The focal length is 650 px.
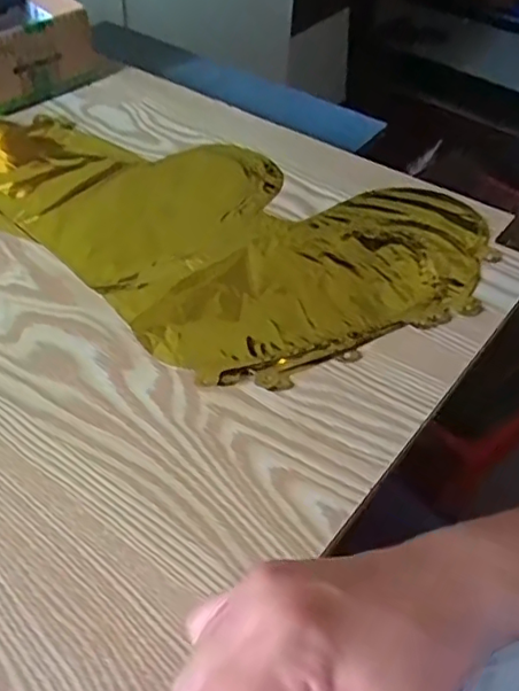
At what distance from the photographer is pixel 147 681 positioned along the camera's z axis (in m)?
0.285

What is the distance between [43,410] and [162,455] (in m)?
0.084

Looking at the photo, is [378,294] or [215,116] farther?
[215,116]

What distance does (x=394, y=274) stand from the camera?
484 mm

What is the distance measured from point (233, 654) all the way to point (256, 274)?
30.6 cm

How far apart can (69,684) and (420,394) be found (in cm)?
26.0

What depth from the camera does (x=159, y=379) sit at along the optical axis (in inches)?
16.24

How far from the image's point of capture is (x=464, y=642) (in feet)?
0.709

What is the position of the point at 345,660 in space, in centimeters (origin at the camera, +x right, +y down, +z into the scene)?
(2.7, 10.1, 20.3)

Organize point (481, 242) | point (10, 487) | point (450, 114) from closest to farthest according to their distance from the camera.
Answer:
point (10, 487) < point (481, 242) < point (450, 114)

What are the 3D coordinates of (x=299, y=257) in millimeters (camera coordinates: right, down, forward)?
(29, -64, 490)

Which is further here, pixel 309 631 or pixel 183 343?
pixel 183 343

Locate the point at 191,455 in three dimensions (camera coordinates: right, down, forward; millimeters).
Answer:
(-40, 65, 374)

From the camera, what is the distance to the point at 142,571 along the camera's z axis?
0.323 meters

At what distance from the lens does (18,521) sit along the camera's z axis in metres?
0.340

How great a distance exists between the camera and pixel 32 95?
0.644 m

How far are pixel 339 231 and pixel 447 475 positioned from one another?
0.346 meters

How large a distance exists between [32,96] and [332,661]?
0.615 meters

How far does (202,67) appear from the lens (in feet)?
2.419

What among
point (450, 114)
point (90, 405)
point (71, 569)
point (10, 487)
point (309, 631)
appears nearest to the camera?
point (309, 631)

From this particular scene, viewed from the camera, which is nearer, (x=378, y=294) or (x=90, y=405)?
(x=90, y=405)

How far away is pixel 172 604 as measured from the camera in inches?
12.22

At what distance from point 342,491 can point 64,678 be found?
17.3 centimetres
